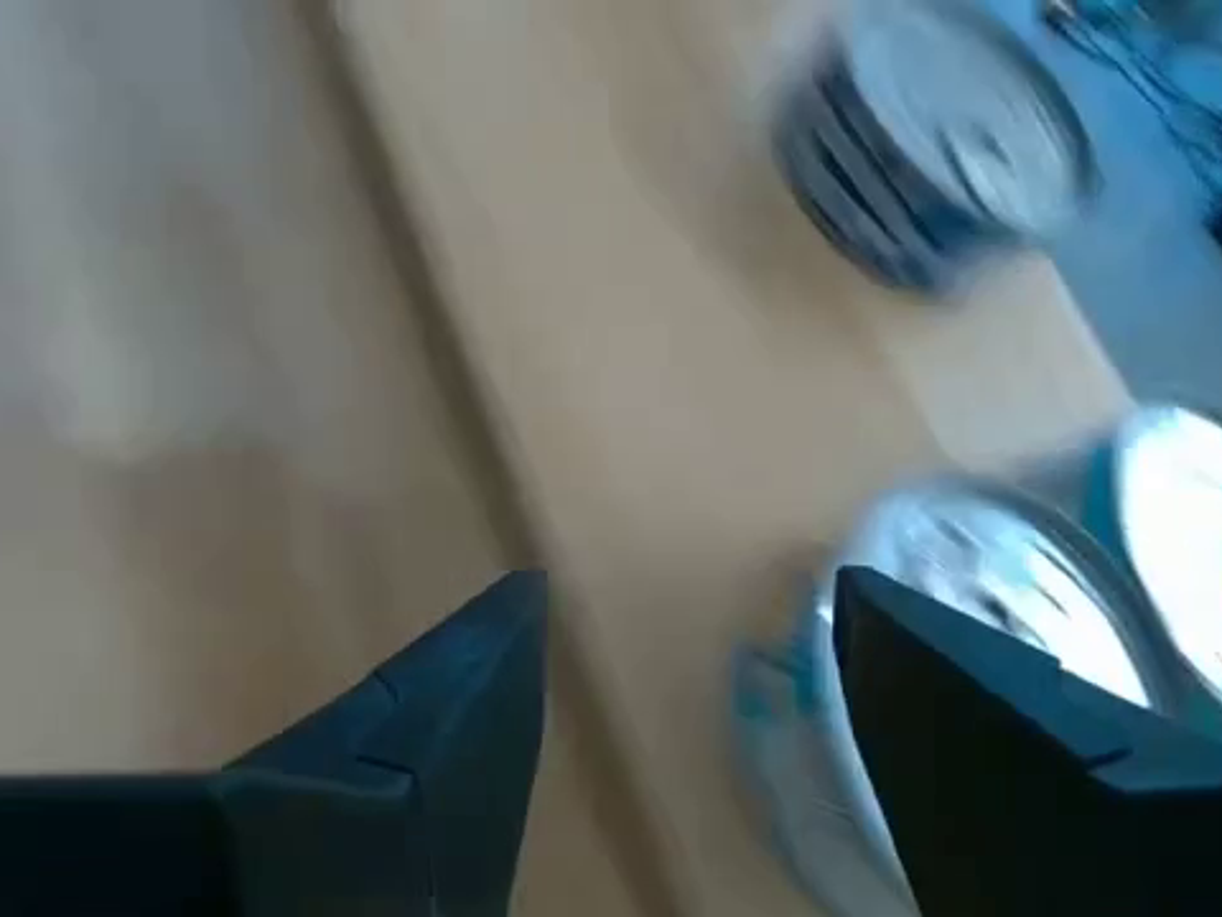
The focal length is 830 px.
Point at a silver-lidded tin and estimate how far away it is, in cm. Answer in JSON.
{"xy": [933, 141], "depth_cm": 20.7}
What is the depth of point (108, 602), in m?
0.16
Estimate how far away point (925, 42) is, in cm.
22.3
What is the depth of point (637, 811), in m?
0.15
